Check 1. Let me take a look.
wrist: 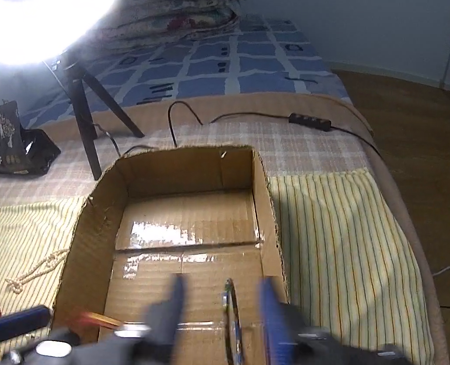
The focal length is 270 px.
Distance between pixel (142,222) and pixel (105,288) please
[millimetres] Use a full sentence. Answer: The direct distance between pixel (142,222) and pixel (105,288) works out to 90 mm.
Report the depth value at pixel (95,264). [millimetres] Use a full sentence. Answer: The range from the camera to pixel (95,264) is 231 mm.
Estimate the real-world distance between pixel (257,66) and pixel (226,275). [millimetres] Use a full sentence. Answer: The estimated distance from pixel (226,275) to pixel (257,66) is 609 mm.
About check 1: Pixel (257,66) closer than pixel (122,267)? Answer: nope
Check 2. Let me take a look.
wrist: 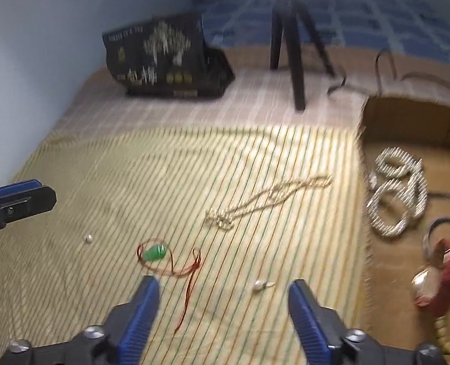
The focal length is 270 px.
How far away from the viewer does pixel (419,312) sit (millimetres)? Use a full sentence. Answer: The distance from the camera to pixel (419,312) is 163 mm.
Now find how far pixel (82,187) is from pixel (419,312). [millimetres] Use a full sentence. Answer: The real-world distance between pixel (419,312) and pixel (82,187) is approximately 453 mm.
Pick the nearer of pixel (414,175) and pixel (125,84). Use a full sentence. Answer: Between pixel (414,175) and pixel (125,84), the one that comes first in depth is pixel (414,175).
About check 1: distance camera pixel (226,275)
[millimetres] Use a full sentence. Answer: The estimated depth of pixel (226,275) from the camera is 240 mm.
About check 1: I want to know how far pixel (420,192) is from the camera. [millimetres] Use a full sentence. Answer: The distance from the camera to pixel (420,192) is 742 mm.
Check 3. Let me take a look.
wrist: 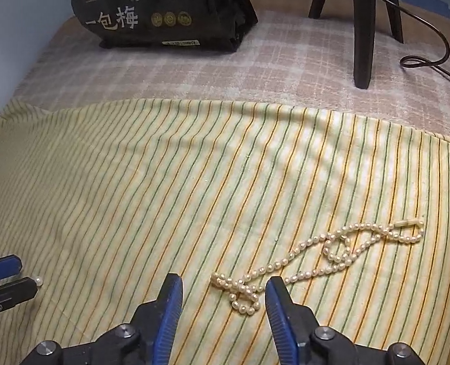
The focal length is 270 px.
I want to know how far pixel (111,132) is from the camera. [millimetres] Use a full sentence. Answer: Along the camera's viewing axis, pixel (111,132) is 233 mm out.
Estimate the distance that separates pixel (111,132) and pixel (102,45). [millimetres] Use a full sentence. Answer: Measured point to point, pixel (111,132) and pixel (102,45) are 203 mm apart.
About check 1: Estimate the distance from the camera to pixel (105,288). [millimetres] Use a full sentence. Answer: Seen from the camera, pixel (105,288) lies at a depth of 233 mm.
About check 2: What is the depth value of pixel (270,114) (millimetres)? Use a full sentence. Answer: The estimated depth of pixel (270,114) from the camera is 364 mm.
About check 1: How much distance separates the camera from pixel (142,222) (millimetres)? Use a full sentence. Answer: The depth of pixel (142,222) is 293 mm.
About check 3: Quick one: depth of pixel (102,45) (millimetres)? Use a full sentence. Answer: Along the camera's viewing axis, pixel (102,45) is 334 mm out.
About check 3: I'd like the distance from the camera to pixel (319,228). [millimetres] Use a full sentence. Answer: The camera's distance to pixel (319,228) comes out to 154 mm.
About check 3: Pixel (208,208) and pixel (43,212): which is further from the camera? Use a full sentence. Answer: Seen from the camera, of pixel (208,208) and pixel (43,212) the further one is pixel (43,212).
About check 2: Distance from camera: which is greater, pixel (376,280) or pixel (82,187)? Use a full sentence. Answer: Depth comparison of pixel (376,280) and pixel (82,187): the farther is pixel (82,187).
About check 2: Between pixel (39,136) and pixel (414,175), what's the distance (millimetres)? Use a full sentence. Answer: Pixel (39,136) and pixel (414,175) are 705 mm apart.
